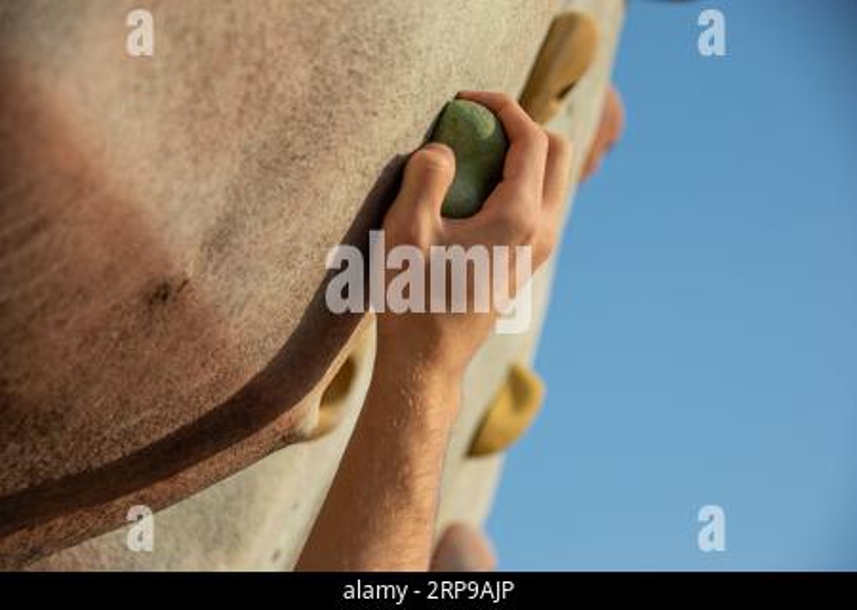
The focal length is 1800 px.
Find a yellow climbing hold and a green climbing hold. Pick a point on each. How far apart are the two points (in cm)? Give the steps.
Yellow climbing hold: at (560, 63), depth ≈ 144.8 cm
Green climbing hold: at (471, 155), depth ≈ 123.6 cm
Difference across the image ≈ 11.9 cm
Depth difference = 144.8 - 123.6 = 21.2 cm
Distance = sqrt(difference across the image^2 + depth difference^2) = sqrt(11.9^2 + 21.2^2) = 24.3 cm
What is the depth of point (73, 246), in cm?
101.2
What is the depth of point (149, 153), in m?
1.03
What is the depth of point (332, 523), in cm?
129.6
